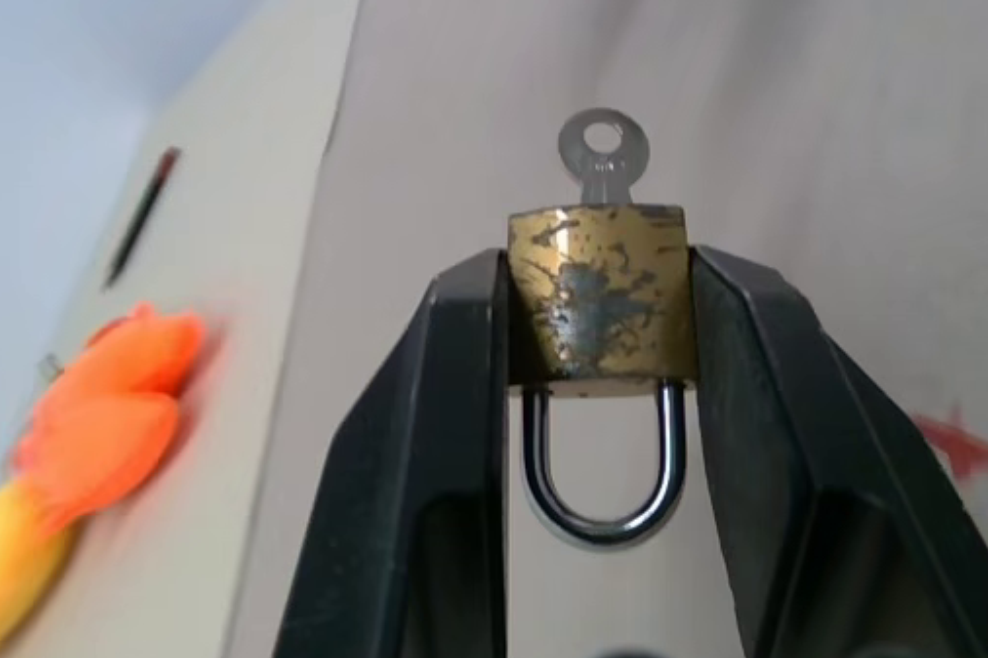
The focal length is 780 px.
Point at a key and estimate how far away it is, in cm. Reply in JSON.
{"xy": [600, 164], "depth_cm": 9.7}
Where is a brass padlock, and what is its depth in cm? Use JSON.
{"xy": [596, 295], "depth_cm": 8.7}
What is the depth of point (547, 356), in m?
0.086
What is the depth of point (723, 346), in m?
0.080
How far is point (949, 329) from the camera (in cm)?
12.5
